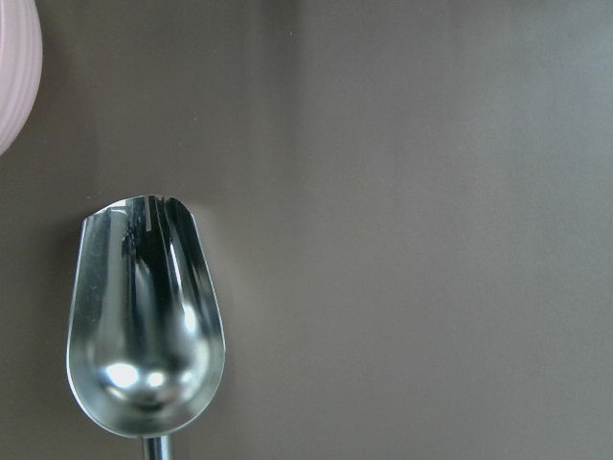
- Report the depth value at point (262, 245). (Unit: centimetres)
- 30.3 centimetres.
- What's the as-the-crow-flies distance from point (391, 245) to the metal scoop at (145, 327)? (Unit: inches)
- 6.7 inches.
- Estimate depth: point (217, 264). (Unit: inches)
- 12.0 inches.
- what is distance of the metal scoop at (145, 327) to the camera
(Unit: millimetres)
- 281 millimetres.
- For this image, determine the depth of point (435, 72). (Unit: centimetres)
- 29.1 centimetres.
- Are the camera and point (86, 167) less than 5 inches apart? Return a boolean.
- False
